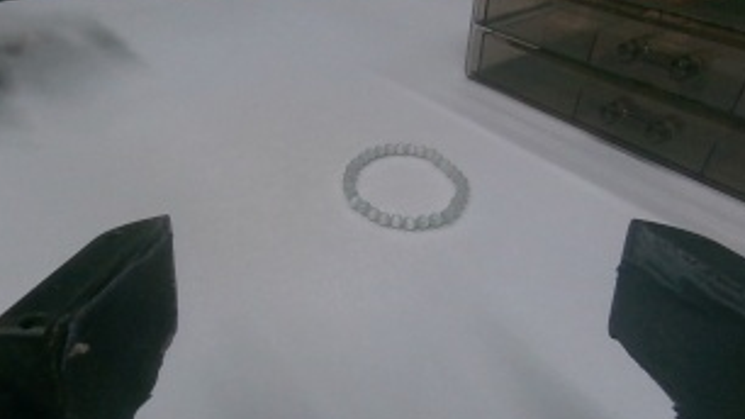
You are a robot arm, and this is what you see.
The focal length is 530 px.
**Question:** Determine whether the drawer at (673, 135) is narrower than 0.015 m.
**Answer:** No

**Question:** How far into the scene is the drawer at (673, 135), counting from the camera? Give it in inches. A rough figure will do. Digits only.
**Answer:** 10

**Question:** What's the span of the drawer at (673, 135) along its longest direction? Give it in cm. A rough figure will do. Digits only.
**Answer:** 7

